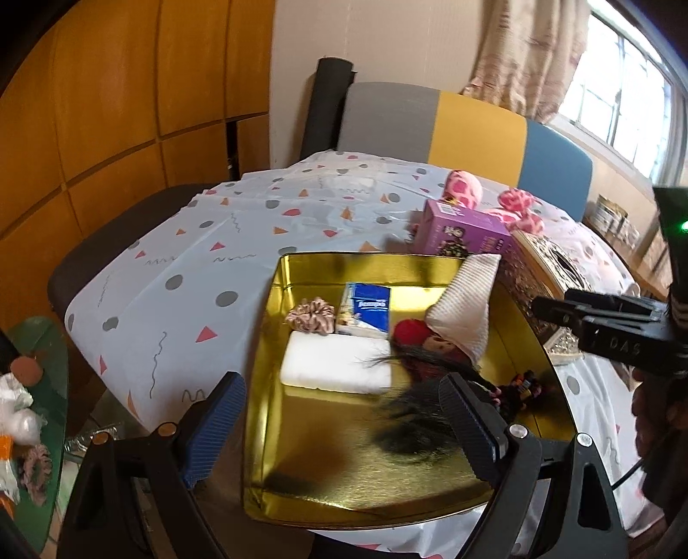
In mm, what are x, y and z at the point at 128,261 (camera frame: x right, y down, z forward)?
(-398, -73, 371)

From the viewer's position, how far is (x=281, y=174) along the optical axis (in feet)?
2.20

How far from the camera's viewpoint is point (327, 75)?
2.833ft

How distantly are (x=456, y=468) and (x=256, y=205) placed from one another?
1.812 feet

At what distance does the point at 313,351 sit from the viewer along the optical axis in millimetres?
237

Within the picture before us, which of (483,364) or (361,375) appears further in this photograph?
(483,364)

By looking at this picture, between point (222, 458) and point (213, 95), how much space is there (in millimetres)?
1207

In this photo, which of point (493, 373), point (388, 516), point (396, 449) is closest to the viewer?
point (388, 516)

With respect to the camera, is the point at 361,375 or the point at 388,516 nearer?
the point at 388,516

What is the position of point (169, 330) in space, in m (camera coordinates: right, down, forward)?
(-0.209, 0.037, 0.270)

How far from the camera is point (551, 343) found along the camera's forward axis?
0.756ft

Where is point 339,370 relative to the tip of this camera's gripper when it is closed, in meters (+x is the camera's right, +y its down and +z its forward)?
(-0.002, 0.026, 0.094)

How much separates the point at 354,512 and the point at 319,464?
0.05 m

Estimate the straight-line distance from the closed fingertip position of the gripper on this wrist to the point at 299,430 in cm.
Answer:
11.1

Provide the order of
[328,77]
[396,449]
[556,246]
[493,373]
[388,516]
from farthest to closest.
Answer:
1. [328,77]
2. [556,246]
3. [493,373]
4. [396,449]
5. [388,516]

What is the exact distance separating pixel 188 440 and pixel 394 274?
0.30 metres

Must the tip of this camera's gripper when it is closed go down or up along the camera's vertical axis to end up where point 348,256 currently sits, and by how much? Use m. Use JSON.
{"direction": "up", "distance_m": 0.088}

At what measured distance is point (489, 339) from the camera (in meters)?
0.29

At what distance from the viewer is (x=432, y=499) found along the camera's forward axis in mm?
161

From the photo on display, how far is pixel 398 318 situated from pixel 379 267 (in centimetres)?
6.9

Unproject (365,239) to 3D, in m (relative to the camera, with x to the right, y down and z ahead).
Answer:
(0.039, -0.101, 0.428)

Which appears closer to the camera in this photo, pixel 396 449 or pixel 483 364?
pixel 396 449

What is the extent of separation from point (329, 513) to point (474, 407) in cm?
15.5

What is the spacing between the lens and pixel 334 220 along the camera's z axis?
0.47 m

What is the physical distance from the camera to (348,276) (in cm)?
33.2

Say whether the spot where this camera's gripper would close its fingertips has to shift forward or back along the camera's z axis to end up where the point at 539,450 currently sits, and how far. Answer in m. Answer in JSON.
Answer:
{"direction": "back", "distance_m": 0.077}

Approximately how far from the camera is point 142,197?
2.123ft
